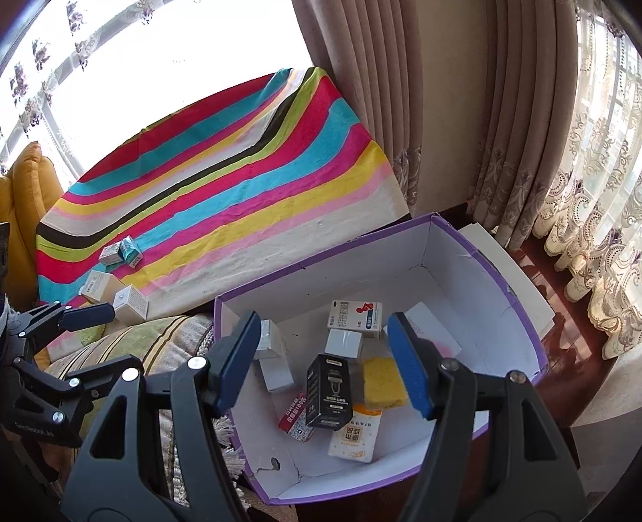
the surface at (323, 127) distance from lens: 406 mm
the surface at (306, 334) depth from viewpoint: 337 mm
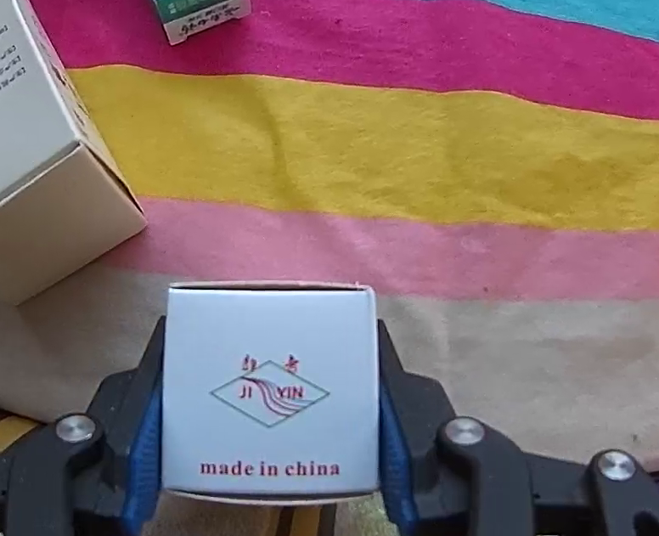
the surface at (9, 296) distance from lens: 127 mm
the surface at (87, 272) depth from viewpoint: 139 mm
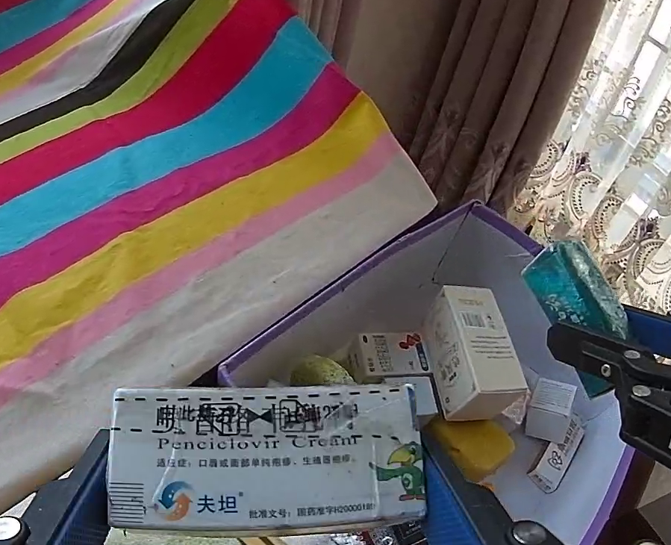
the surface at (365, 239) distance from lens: 356 mm
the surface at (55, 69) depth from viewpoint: 452 mm
